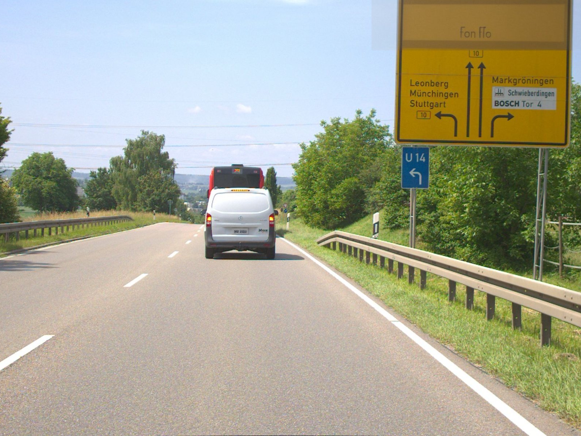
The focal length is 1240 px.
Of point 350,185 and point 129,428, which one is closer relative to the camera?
point 129,428

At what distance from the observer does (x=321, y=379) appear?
10.7 metres

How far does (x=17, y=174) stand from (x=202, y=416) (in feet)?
152

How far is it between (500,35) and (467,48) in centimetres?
76

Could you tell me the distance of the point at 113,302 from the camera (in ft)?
59.8

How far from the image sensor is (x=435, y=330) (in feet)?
47.2

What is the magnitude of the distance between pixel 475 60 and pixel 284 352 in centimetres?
1552

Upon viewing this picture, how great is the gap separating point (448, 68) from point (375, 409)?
18.5m

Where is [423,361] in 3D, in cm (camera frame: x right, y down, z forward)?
(127, 136, 1191)

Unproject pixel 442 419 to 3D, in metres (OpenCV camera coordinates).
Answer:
(1.07, 1.41, 8.77)

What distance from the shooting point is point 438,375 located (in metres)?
11.0

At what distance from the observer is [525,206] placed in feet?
113

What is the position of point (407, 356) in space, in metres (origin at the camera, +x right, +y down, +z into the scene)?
(1.14, 1.35, 12.24)

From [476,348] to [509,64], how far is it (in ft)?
50.7

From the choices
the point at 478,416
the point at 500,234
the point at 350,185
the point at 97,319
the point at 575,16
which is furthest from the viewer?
the point at 350,185

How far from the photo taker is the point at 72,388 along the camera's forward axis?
1002 cm

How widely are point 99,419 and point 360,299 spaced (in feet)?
35.1

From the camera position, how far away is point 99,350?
1248 cm

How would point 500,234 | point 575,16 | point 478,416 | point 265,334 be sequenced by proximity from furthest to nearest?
1. point 500,234
2. point 575,16
3. point 265,334
4. point 478,416

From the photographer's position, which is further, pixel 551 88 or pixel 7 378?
pixel 551 88

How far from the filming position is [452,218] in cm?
3898

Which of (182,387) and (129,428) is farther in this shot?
(182,387)

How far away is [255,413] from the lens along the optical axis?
891 cm
